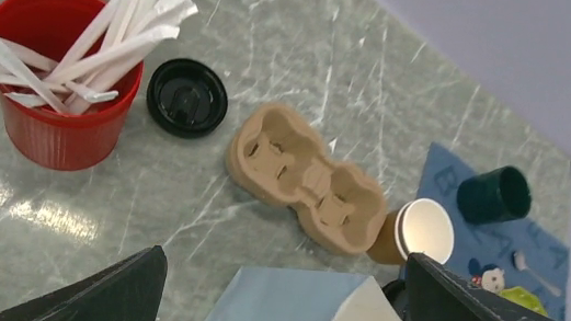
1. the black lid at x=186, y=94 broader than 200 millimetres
No
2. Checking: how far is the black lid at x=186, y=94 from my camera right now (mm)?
Roughly 500 millimetres from the viewpoint.
